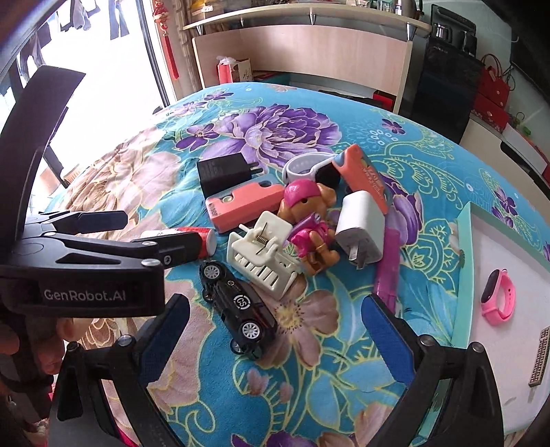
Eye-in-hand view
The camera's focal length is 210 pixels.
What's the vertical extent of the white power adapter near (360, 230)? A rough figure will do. ~36 mm.
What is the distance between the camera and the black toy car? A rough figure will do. ~112 mm.
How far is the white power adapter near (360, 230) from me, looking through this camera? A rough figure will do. ~137 mm.
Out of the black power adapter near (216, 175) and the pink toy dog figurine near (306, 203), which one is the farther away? The black power adapter.
